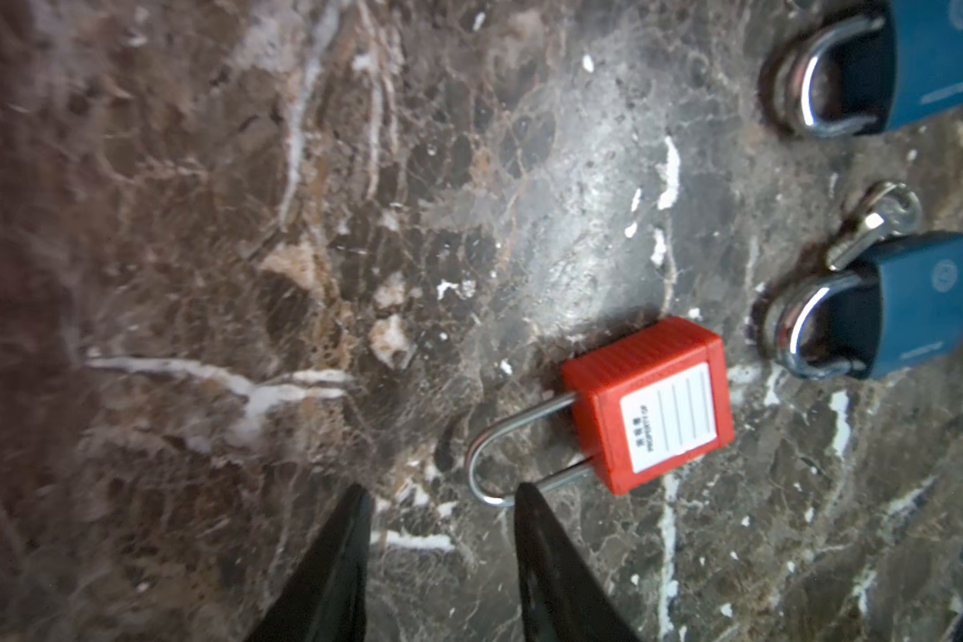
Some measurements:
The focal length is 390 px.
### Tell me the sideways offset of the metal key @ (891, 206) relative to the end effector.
16.4 cm right

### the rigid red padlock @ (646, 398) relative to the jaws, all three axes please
6.5 cm right, 0.3 cm up and 3.0 cm forward

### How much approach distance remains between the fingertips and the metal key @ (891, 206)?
7.3 cm

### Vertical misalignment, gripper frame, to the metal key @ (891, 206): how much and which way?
4.7 cm up

